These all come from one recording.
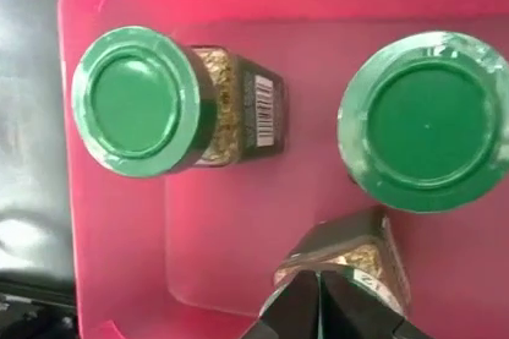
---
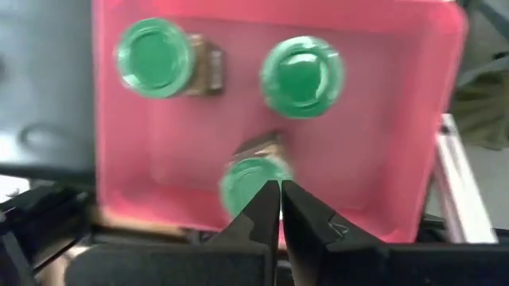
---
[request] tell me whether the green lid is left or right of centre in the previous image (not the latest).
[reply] right
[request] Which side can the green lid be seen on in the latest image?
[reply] left
